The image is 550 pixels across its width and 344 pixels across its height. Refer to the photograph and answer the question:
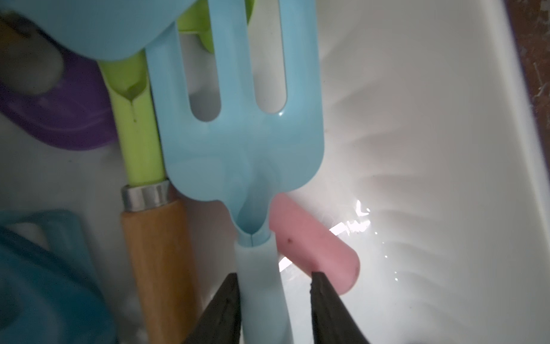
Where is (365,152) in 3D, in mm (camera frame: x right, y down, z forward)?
(47, -9, 104)

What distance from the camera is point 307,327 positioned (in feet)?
0.40

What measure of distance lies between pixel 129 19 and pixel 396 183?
12.4cm

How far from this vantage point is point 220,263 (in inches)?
4.22

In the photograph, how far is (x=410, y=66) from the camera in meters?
0.07

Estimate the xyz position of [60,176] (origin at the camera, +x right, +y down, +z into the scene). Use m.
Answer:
(-0.093, 0.002, 0.087)

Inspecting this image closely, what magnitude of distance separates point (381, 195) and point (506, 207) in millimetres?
47

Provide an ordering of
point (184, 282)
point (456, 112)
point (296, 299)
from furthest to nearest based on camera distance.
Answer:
1. point (296, 299)
2. point (184, 282)
3. point (456, 112)

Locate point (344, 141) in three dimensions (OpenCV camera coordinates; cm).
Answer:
(3.8, -1.5, 10.9)

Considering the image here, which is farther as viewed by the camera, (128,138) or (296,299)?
(296,299)

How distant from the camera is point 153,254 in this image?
80 millimetres

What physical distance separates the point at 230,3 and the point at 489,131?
9.4 cm

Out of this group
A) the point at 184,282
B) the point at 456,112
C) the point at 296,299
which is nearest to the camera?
the point at 456,112

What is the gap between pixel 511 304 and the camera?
80mm

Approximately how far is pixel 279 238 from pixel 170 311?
0.05 m

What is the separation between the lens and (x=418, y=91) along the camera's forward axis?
72mm

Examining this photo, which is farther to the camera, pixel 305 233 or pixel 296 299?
pixel 296 299

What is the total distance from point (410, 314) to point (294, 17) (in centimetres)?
17.1

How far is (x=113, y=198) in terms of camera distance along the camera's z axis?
3.67 inches

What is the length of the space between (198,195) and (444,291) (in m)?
0.13

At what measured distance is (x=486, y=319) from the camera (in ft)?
0.30

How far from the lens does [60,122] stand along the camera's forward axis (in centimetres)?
8.1
